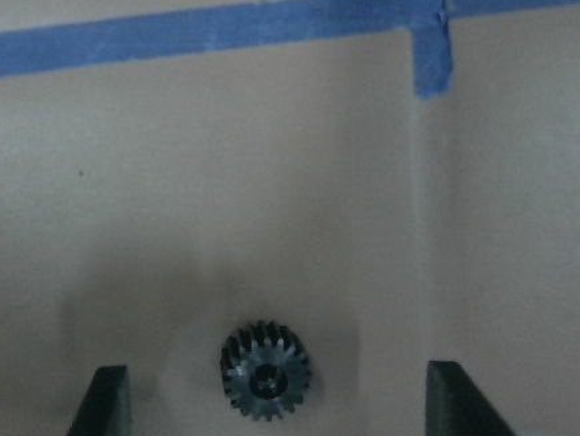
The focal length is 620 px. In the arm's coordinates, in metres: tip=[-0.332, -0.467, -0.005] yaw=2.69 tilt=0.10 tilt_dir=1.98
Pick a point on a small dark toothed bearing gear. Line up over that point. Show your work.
Small dark toothed bearing gear: pixel (264, 357)
Spot straight below the gripper: (275, 388)
Offset right in the image ~ -0.004 m
Offset up in the image ~ 0.010 m
Image right, in the arm's axes = (cos(yaw), sin(yaw)) = (cos(2.69), sin(2.69)) = (-0.900, 0.436)
Image up, in the arm's axes = (-sin(yaw), cos(yaw)) = (-0.436, -0.900)
Move = offset right * image right + offset up * image up = -0.004 * (-0.900, 0.436) + 0.010 * (-0.436, -0.900) = (-0.001, -0.011) m
Target = tip + move = (-0.332, -0.467) + (-0.001, -0.011) = (-0.333, -0.478) m
Length of the move = sqrt((-0.001)**2 + (-0.011)**2) = 0.011 m
Lined up to begin with (within 0.02 m)? 0.011 < 0.02, so yes
